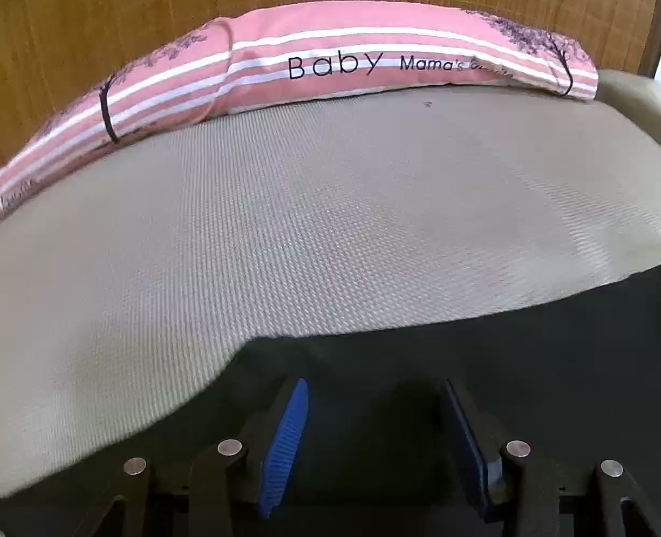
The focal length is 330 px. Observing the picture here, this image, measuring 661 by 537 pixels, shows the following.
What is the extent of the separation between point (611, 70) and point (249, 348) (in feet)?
2.642

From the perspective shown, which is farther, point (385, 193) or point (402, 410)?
point (385, 193)

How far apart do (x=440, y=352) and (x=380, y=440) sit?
0.149ft

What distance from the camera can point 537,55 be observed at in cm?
32.1

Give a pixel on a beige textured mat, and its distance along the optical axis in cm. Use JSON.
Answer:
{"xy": [317, 229], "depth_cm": 20.4}

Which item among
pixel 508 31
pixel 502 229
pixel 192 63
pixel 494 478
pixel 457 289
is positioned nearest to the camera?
pixel 494 478

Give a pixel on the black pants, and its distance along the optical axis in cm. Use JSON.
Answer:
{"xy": [532, 364], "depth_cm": 12.4}

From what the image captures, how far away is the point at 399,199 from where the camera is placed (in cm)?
21.9

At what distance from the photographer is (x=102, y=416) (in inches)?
5.35

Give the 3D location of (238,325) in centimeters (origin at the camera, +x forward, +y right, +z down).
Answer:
(16.6, -4.8, 2.8)

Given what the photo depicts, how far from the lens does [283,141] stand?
27.2 cm

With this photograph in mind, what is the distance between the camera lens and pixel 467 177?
234mm

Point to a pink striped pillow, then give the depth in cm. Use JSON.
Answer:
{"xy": [370, 56], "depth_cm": 28.8}

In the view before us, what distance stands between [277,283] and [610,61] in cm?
80.5

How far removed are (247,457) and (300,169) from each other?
0.692 feet

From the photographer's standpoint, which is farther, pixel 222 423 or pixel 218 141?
pixel 218 141

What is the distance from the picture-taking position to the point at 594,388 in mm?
111

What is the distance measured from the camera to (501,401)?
116mm

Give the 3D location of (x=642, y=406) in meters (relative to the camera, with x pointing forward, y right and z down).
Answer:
(0.098, 0.152, 0.065)

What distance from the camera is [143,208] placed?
0.233m
